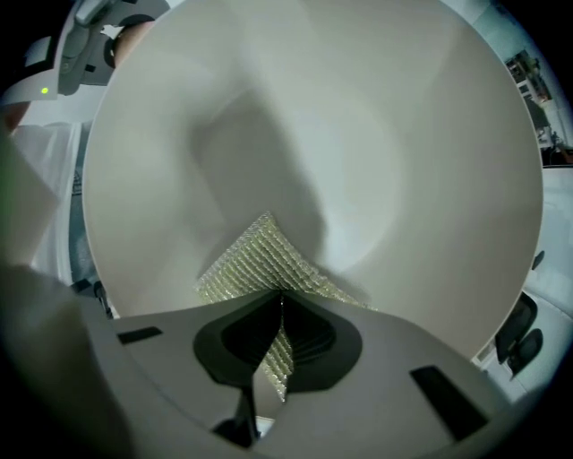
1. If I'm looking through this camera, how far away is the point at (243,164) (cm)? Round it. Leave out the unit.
10
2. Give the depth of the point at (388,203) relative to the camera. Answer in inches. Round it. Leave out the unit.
4
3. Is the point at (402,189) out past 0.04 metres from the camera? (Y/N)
Y
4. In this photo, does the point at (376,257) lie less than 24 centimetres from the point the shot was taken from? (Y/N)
Y
